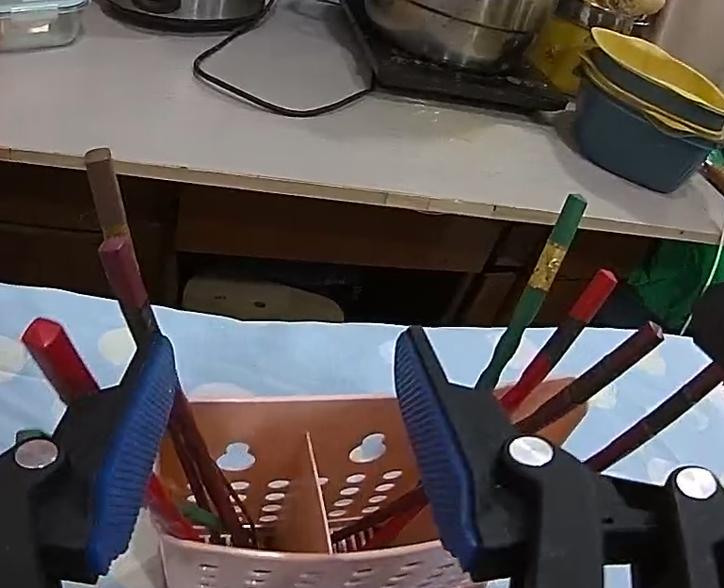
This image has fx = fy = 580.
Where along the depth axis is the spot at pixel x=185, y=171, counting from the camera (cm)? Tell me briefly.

Seen from the camera, the spot at pixel x=185, y=171 lies at a depth of 49.5 cm.

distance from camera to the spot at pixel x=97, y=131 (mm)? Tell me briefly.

From where the picture was taken, the spot at pixel x=97, y=131 is about 499 mm away.

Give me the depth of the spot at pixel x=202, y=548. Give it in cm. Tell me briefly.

Relative to the camera, the spot at pixel x=202, y=548 sits at a depth of 17.0 cm.

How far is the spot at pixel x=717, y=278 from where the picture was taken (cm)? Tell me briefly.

The spot at pixel x=717, y=278 is at a depth of 84.6 cm.

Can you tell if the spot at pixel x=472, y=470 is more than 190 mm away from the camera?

No

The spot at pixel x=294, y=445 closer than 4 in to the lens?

No

